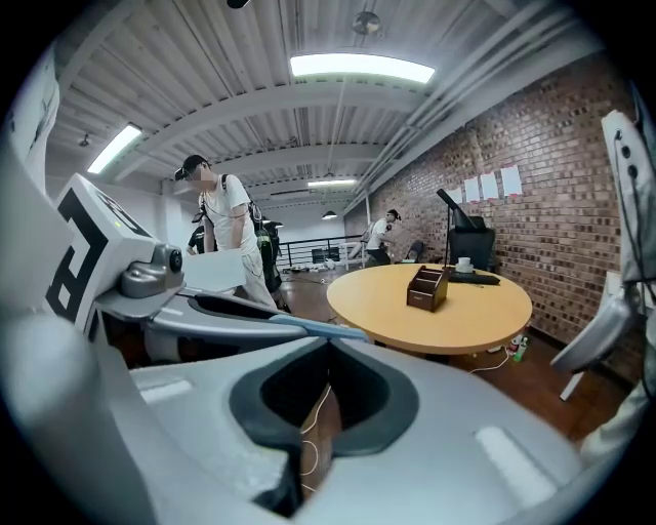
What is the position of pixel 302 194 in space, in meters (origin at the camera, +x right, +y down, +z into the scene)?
(-0.892, -2.217, 4.812)

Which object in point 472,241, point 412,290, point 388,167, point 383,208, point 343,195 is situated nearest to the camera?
point 412,290

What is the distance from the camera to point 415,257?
2.856m

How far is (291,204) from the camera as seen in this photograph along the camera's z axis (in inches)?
193.18

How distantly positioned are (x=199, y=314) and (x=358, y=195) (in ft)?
18.433

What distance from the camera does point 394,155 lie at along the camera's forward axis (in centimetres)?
273.3

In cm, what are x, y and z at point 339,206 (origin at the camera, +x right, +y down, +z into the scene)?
(33.7, -187.5, 509.1)

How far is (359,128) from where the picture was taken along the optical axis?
93.62 inches

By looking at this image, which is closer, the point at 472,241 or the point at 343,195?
the point at 472,241

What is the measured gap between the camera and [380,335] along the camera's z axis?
0.387 meters

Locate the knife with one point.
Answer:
(318, 327)

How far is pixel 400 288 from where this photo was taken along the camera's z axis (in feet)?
2.299

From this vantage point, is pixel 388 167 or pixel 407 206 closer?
pixel 407 206

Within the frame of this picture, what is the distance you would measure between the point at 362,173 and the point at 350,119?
2.649m

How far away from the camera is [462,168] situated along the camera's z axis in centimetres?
150.7

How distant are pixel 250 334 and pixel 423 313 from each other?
535mm

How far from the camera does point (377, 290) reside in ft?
2.343

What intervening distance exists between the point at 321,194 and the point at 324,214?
0.700 metres
